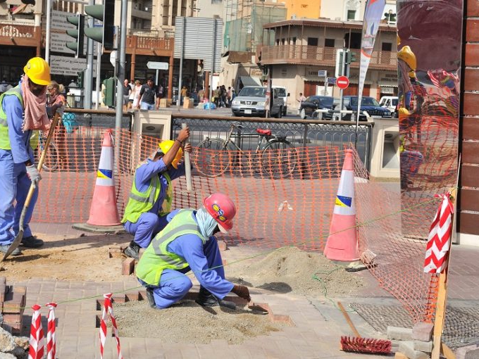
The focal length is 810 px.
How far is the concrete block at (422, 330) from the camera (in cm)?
566.4
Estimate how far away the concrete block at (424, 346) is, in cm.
563.3
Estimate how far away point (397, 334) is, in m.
5.96
